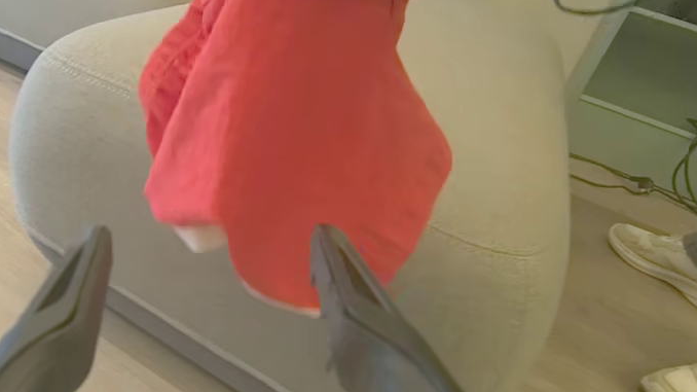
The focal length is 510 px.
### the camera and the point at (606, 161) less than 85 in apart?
Yep

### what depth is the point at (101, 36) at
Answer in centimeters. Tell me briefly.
In camera coordinates, the point at (101, 36) has a depth of 49 cm.

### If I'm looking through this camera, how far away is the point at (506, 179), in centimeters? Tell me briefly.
The point at (506, 179) has a depth from the camera of 49 cm.

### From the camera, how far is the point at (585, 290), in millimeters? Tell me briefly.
In this image, the depth of the point at (585, 290) is roughly 1071 mm.

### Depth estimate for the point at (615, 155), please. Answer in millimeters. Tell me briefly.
The point at (615, 155) has a depth from the camera of 1651 mm.

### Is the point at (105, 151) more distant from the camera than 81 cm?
Nope

